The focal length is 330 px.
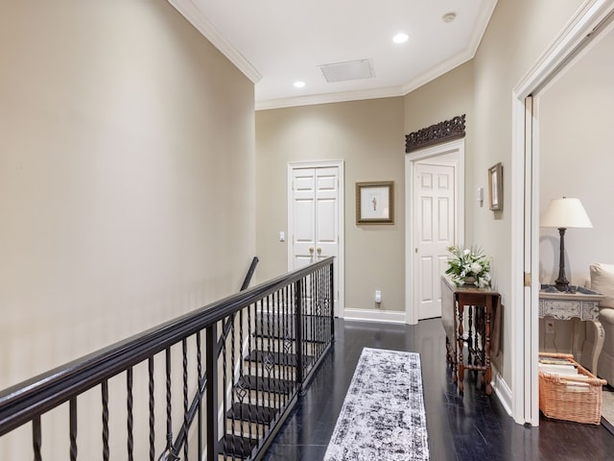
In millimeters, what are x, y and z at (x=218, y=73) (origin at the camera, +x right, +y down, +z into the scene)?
(-841, -1487, 3150)

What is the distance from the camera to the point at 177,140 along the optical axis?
2.58 m

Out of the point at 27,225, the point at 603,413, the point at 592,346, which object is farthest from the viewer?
the point at 592,346

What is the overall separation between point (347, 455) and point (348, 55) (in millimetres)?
3543

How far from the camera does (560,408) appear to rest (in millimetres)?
2178

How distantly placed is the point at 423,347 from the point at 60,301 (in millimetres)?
3249

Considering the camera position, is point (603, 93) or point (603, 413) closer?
point (603, 413)

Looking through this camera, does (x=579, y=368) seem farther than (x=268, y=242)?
No

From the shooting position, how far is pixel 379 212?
14.8 feet

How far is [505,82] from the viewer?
2.42 meters

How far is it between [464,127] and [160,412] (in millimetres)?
3798

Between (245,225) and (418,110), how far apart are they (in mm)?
2576

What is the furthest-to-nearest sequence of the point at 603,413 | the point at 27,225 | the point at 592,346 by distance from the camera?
1. the point at 592,346
2. the point at 603,413
3. the point at 27,225

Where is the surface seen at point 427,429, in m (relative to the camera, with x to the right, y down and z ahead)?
(0.77, 1.28, 2.13)

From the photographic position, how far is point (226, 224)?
331cm

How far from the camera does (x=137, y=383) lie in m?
2.19

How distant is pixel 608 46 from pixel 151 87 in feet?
11.8

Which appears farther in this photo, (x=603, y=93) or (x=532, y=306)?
(x=603, y=93)

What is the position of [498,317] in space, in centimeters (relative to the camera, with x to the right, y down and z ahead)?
(146, 66, 254)

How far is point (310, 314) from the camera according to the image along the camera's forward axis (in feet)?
10.6

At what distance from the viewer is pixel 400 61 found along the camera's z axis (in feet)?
12.0

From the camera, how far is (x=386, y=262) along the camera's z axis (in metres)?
4.50

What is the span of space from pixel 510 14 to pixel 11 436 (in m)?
3.72
